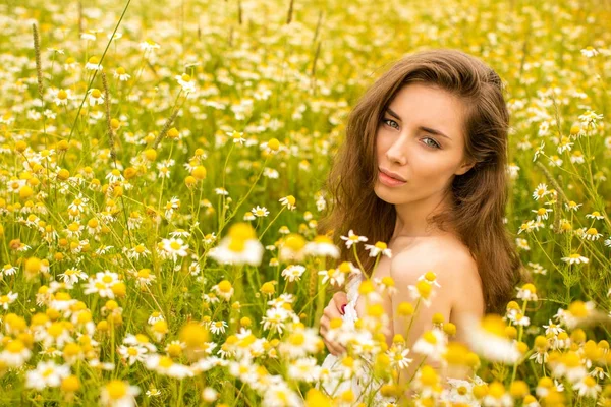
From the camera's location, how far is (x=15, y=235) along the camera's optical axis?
2648 mm

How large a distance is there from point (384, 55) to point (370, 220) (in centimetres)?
372

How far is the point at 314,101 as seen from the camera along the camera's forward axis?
15.0ft

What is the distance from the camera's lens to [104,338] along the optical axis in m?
1.88

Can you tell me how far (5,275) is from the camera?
2.43 metres

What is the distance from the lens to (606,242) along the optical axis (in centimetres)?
246

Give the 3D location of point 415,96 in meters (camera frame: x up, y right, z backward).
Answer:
(0.37, 0.38, -2.36)

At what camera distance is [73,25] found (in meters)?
6.20

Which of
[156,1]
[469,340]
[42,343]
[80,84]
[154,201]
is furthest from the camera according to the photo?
[156,1]

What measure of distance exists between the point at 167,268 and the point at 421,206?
93cm

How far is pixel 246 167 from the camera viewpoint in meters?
3.88

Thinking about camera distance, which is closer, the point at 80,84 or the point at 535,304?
the point at 535,304

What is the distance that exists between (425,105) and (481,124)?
23 cm

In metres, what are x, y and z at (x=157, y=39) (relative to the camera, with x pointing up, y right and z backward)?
(1.38, -1.25, -5.73)

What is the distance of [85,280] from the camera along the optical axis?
91.2 inches

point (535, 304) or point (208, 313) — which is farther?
point (535, 304)

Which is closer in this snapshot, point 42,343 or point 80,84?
point 42,343

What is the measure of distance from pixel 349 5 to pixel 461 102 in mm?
6421

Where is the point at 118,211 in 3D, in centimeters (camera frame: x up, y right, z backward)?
(-3, -63, -231)

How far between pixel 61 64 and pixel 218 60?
47.2 inches

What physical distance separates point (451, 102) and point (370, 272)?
77 cm

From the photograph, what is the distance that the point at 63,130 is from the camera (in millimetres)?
3980

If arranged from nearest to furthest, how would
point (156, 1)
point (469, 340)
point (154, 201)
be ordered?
point (469, 340), point (154, 201), point (156, 1)
